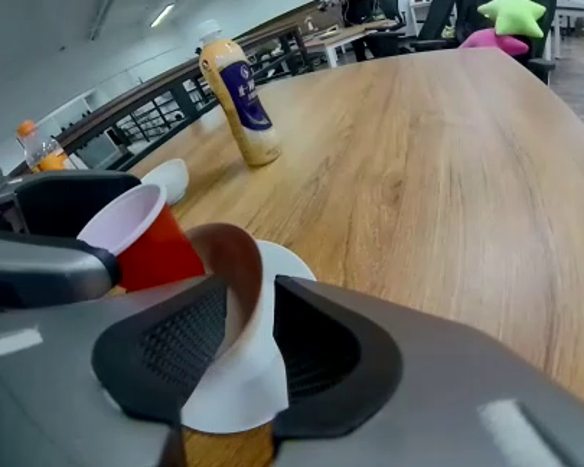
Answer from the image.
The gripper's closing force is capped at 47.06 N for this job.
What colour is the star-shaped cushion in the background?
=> The star-shaped cushion is bright green.
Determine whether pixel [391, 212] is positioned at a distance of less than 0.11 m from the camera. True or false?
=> false
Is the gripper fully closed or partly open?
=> Partly open
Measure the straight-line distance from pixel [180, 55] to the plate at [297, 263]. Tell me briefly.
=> Close to 7.54 m.
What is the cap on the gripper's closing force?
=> 47.06 N
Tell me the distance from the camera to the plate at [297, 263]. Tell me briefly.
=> Roughly 0.18 m from the viewpoint.
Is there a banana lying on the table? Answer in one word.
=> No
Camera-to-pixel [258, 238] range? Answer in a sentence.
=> That's 0.23 m.
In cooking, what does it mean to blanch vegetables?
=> Blanching means briefly boiling vegetables and then cooling them quickly in iced water.
